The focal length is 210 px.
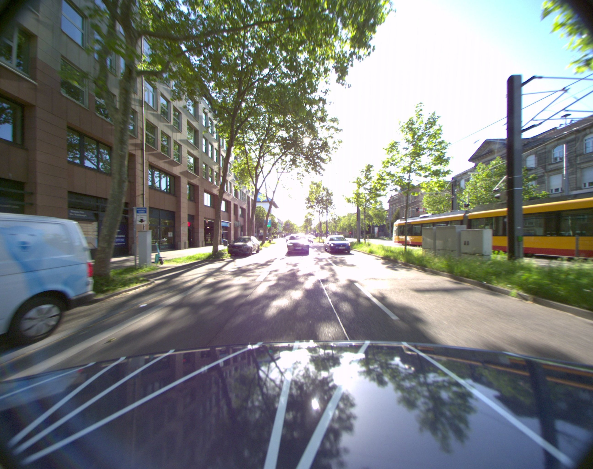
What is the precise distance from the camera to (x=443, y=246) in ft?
35.5

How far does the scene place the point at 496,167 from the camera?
30.0 m

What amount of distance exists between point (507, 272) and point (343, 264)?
5505mm

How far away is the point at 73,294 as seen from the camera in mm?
3679

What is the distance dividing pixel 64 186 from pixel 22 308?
37.9 feet

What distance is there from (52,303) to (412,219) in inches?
1046

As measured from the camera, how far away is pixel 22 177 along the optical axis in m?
9.30

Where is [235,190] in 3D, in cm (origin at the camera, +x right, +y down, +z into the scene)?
(-1159, -872, 3896)

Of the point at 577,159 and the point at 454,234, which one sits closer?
the point at 454,234

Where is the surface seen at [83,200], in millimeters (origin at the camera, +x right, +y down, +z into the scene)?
(-12316, -2112, 11955)

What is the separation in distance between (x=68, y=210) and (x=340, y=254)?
15565 mm

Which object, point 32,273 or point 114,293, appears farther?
point 114,293

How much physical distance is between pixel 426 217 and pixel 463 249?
12797 millimetres

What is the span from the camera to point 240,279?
819 centimetres

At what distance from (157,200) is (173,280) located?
43.3 feet

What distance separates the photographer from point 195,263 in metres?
11.9

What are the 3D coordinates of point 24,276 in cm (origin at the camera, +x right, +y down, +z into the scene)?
(-396, 58, 302)

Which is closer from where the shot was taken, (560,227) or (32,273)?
(32,273)

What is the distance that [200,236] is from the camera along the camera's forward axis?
80.7ft

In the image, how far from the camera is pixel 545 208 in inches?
436

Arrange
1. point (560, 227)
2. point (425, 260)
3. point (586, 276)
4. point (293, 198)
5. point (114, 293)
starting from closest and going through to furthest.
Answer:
point (586, 276)
point (114, 293)
point (425, 260)
point (560, 227)
point (293, 198)

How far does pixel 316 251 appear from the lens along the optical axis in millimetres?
16491

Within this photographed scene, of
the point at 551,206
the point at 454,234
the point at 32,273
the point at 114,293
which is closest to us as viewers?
the point at 32,273
